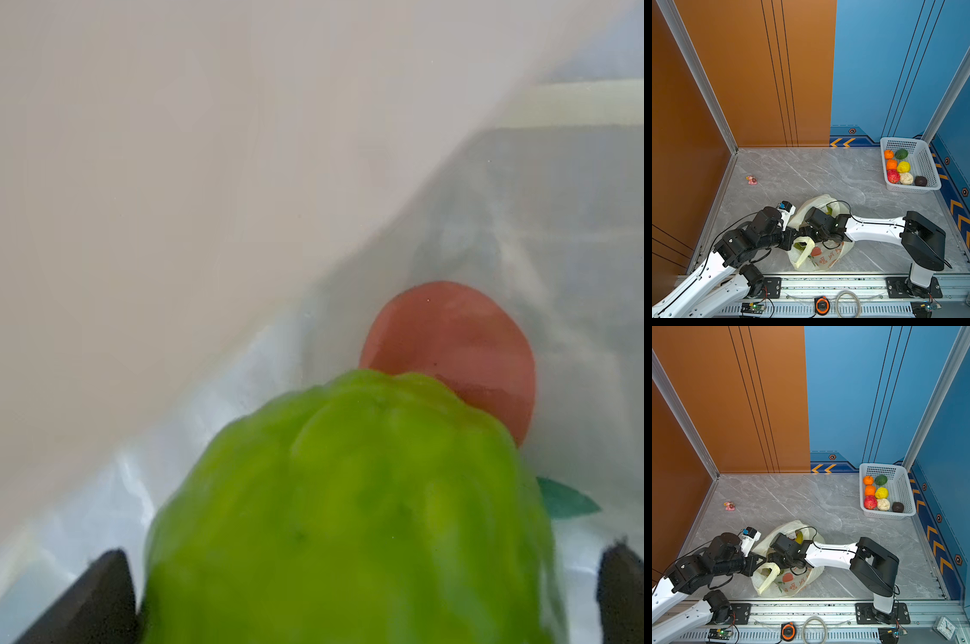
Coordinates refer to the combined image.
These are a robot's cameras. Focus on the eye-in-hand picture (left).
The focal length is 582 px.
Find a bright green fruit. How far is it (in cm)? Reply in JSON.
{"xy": [354, 631], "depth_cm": 7.3}
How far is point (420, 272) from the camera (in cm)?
13.6
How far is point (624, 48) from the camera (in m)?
0.113
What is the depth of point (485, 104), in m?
0.127
